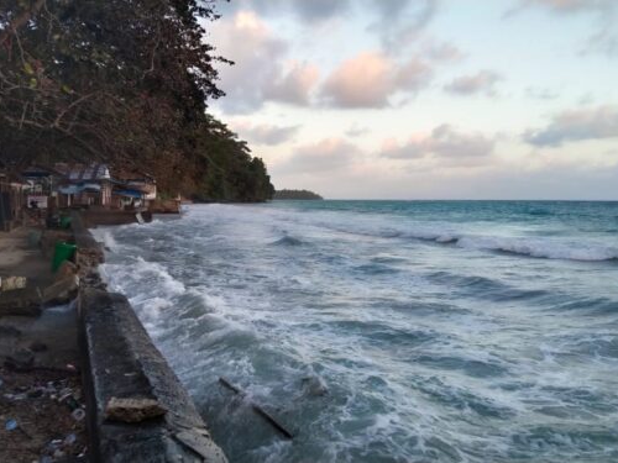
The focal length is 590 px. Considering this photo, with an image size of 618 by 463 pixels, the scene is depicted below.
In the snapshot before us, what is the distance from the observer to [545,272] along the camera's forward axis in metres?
15.9

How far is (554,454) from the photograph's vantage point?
14.1 ft

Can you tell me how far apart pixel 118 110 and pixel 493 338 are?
8.88 metres

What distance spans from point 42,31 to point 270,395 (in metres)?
11.5

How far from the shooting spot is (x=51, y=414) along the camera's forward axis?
3.98m

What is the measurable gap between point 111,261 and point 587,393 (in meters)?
11.9

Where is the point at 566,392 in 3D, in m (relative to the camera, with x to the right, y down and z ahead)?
(2.43, 1.52, 5.66)

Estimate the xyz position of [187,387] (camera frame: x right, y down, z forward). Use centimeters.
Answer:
(-110, 141, 531)

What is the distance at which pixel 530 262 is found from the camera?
18681 millimetres

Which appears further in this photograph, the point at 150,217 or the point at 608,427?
the point at 150,217

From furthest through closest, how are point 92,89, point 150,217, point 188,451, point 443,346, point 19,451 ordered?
1. point 150,217
2. point 92,89
3. point 443,346
4. point 19,451
5. point 188,451

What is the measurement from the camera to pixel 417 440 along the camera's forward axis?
438 cm

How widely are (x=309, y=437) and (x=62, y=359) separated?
2.47m

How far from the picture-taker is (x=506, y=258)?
19.9 metres

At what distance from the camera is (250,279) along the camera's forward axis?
1256cm

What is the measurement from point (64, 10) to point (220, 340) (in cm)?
918

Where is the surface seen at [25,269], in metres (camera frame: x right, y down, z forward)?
(-5.34, 0.72, 10.95)

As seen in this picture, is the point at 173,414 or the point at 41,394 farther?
the point at 41,394

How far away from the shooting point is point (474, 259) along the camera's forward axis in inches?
744

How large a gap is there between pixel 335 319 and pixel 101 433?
19.2 feet

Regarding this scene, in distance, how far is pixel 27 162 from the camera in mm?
21563

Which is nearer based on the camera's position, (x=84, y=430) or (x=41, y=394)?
(x=84, y=430)

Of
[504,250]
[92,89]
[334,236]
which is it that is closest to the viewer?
[92,89]
